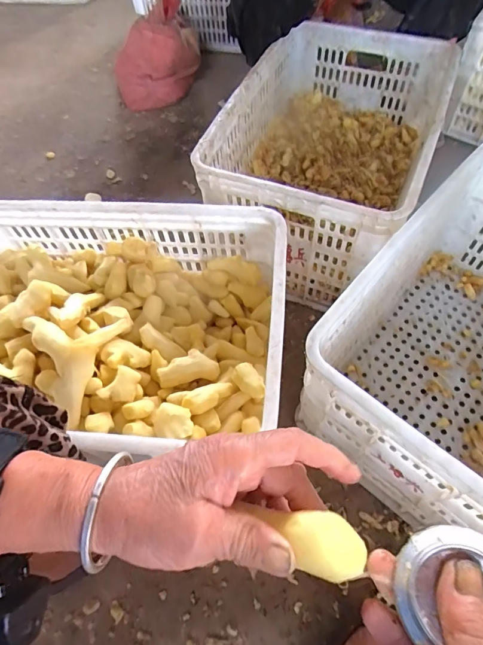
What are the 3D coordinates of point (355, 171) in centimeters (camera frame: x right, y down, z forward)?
(26.1, -34.4, 90.1)

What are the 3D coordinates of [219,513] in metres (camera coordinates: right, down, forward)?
(-0.012, 0.104, 0.215)

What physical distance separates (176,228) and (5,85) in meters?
1.116

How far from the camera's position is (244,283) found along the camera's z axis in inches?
25.88

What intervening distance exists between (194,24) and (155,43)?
0.414 m

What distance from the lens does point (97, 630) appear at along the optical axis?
1.907ft

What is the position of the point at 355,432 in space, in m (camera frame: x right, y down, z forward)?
(0.151, 0.145, 0.521)

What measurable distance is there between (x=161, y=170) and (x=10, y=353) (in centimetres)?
77.0

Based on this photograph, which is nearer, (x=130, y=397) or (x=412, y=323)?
(x=130, y=397)

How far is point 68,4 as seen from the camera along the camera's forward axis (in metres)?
1.623

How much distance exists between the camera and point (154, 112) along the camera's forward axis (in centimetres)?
119.7

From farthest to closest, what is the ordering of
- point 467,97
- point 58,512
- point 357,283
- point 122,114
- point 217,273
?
point 122,114
point 467,97
point 217,273
point 357,283
point 58,512

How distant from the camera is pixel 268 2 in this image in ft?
2.650

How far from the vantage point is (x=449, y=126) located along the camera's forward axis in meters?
1.074

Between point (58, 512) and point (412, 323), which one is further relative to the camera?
point (412, 323)

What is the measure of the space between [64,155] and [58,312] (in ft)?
2.423

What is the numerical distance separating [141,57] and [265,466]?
1210mm

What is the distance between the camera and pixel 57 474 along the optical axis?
22.5cm

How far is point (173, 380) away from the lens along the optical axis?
54.3 cm

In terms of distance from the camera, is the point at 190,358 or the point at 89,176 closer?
the point at 190,358

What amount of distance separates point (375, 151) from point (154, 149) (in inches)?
23.46

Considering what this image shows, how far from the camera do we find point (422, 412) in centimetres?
69.5

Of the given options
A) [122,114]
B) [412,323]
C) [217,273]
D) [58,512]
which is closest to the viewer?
[58,512]
